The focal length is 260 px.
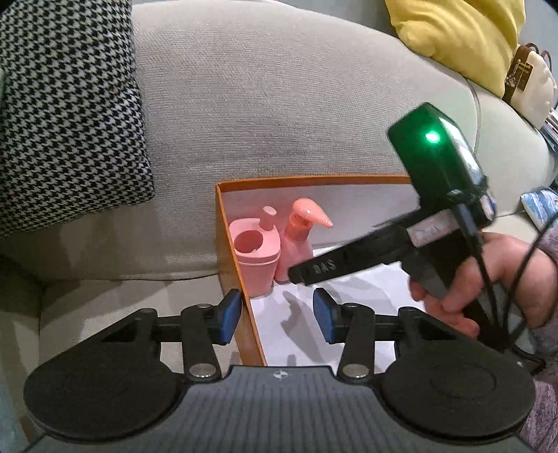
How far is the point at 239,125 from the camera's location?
8.22 inches

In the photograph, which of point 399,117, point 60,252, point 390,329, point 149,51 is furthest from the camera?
point 399,117

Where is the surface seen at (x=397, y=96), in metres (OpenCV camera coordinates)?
(0.140, -0.159, 0.250)

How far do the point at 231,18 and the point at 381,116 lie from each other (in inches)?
7.44

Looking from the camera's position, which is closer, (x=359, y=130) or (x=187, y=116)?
(x=187, y=116)

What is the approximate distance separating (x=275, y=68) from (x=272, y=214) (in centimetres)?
13.3

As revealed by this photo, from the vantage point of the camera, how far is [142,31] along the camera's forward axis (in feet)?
0.454

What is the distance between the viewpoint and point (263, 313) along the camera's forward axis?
10.10 inches

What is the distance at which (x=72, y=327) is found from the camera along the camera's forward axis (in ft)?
0.645

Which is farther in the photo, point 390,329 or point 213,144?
point 213,144

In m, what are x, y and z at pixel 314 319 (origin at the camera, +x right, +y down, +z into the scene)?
(0.039, 0.093, 0.260)

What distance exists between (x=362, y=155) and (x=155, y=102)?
0.709 feet

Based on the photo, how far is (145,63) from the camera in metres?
0.153

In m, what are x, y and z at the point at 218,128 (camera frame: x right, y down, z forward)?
(-0.050, -0.088, 0.204)

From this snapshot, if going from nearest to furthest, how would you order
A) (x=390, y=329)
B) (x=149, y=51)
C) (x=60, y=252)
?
1. (x=390, y=329)
2. (x=149, y=51)
3. (x=60, y=252)

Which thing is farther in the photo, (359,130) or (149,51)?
(359,130)

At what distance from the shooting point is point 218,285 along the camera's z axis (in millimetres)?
267

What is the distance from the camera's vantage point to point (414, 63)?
248mm

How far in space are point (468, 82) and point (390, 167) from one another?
10.90 inches

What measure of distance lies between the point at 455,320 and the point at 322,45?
25.7 centimetres

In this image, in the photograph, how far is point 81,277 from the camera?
0.745 feet

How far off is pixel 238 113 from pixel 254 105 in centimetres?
1.6

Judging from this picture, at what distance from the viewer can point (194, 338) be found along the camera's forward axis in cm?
7.5
